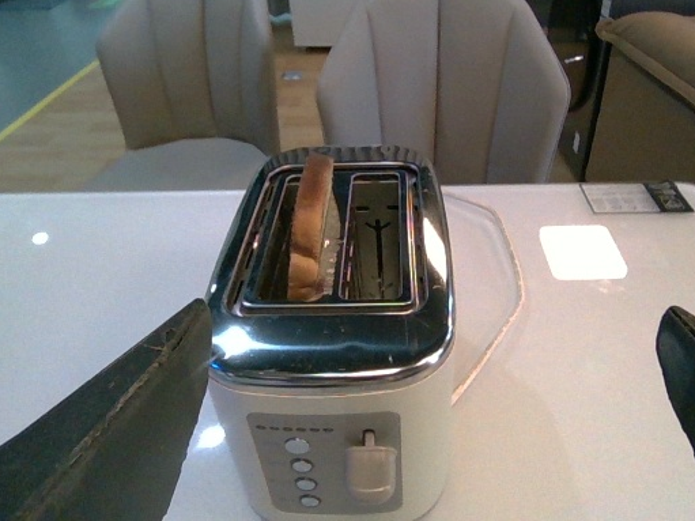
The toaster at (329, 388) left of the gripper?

yes

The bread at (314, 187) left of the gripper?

yes

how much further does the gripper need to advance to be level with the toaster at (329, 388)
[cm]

Close to 11.5 centimetres.

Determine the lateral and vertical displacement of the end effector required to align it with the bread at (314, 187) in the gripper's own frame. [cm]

It's 5.8 centimetres to the left and 10.2 centimetres down.

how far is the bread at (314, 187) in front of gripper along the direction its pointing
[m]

About 0.238 metres along the axis.

